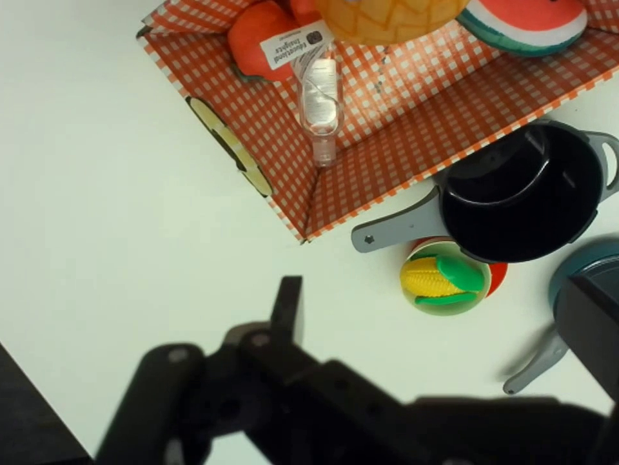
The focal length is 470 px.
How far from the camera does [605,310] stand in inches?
5.02

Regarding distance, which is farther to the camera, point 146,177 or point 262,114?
point 146,177

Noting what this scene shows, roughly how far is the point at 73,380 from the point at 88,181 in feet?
0.941

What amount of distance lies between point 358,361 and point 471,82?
0.330 metres

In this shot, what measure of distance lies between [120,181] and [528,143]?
37.7cm

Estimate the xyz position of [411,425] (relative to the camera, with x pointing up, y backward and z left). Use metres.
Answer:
(-0.032, -0.078, -0.017)

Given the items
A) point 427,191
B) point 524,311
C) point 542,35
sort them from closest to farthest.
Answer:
1. point 542,35
2. point 427,191
3. point 524,311

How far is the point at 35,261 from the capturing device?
52.7 centimetres

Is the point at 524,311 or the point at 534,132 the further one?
the point at 524,311

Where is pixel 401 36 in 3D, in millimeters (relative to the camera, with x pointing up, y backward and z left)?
(105, -253, -50)

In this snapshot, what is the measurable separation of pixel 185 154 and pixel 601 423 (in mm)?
414

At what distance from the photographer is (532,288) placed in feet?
1.546

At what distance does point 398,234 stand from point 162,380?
28.7cm

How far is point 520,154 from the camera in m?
0.403

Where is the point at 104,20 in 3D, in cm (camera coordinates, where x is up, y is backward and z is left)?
(17.2, -39.5, 16.6)

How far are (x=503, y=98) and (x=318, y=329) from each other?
315mm

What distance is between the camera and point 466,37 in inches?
14.23

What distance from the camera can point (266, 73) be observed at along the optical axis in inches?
14.20

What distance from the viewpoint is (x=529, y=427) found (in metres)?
0.087

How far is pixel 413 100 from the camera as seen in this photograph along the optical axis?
1.277 ft

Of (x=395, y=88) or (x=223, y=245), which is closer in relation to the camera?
(x=395, y=88)

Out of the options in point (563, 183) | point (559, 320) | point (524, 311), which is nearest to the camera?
point (559, 320)

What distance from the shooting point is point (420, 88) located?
384 mm
